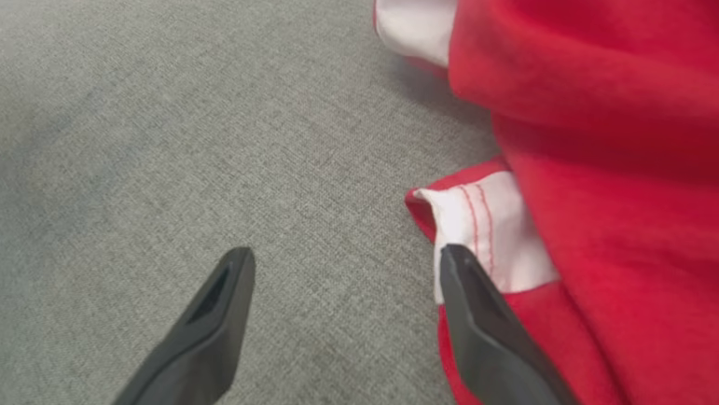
I need the actual distance from the point at (x=105, y=393) to the point at (x=86, y=226), not the on-screen one. Use centimetres. 7
What depth does the camera see the point at (x=105, y=393) at? Use centimetres. 14
depth of the point at (x=86, y=226)
Use centimetres. 18
Please estimate how far the point at (x=49, y=384) lies from the point at (x=670, y=378). Use centimetres. 17
Between the point at (x=176, y=375) and the point at (x=14, y=79), how much farther out is the latter? Use centimetres. 18
Can you estimate how far the point at (x=630, y=102) is from the point at (x=176, y=375)? Use centimetres. 10
Hey, which is nearer the camera, the point at (x=630, y=102) or the point at (x=49, y=384)? point at (x=630, y=102)
Looking at this photo, what's the depth of the point at (x=670, y=378)? Use centimetres. 9
